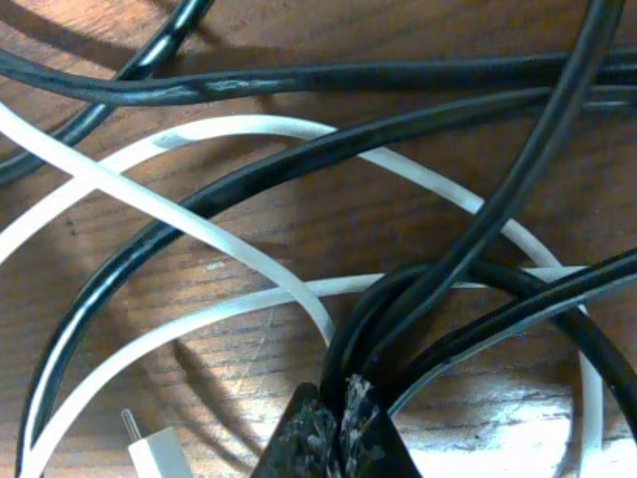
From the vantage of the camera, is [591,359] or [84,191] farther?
[84,191]

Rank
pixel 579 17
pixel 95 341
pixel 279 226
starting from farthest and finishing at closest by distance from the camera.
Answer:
pixel 95 341 → pixel 279 226 → pixel 579 17

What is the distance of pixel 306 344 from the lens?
0.104 m

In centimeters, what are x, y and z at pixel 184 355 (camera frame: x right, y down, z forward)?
(-3.0, 2.6, 11.4)

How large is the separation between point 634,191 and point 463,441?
55 mm

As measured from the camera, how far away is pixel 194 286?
0.360 ft

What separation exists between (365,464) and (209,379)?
58 millimetres

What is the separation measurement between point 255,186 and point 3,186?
0.235 feet

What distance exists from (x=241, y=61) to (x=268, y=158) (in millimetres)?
21

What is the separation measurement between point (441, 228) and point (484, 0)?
3.8 centimetres

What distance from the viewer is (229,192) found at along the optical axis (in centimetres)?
9.3

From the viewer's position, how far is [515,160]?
8.2 centimetres

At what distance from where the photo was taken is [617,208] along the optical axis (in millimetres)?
81

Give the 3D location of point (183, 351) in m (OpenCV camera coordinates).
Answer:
(-0.031, 0.026, 0.114)

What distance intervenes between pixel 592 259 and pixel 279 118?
0.060 metres

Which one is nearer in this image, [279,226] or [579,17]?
[579,17]

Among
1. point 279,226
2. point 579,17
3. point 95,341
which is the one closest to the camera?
point 579,17

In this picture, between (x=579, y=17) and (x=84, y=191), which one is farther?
(x=84, y=191)

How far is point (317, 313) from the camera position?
0.097 meters

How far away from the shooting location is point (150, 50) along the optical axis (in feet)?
0.327

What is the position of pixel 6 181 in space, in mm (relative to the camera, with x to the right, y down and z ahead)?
(-75, -14, 121)

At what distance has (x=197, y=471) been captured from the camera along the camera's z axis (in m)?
0.119

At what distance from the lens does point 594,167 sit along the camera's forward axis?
0.267ft
